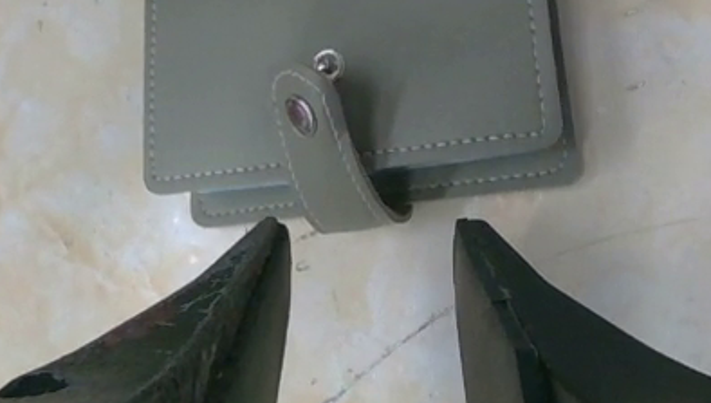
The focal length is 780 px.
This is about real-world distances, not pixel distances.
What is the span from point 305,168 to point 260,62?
3.3cm

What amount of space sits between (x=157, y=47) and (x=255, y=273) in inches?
4.17

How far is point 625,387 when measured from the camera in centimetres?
7.2

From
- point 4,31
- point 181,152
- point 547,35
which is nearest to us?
point 547,35

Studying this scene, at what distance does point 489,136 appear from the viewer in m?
0.170

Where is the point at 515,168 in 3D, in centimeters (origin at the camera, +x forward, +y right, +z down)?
(18.5, 3.8, -0.8)

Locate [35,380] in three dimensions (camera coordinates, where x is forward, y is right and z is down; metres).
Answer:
(0.081, -0.032, 0.018)

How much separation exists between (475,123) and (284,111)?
42 millimetres

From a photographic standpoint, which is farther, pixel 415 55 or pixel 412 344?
pixel 412 344

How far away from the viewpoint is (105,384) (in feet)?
0.251

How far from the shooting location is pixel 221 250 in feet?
0.719

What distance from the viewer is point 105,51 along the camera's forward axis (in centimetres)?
23.3

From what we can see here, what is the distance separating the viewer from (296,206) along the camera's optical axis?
7.96 inches

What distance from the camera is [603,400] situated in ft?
0.217

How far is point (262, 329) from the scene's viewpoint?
0.368 feet

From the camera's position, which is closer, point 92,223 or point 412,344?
point 412,344

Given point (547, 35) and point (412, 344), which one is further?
point (412, 344)

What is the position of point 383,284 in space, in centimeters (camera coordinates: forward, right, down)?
(20.2, 0.7, 2.1)

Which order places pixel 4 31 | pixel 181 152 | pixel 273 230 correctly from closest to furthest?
pixel 273 230, pixel 181 152, pixel 4 31

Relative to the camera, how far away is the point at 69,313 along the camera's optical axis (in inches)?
9.37

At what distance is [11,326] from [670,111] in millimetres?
199

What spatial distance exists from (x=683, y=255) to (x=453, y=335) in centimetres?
5.8
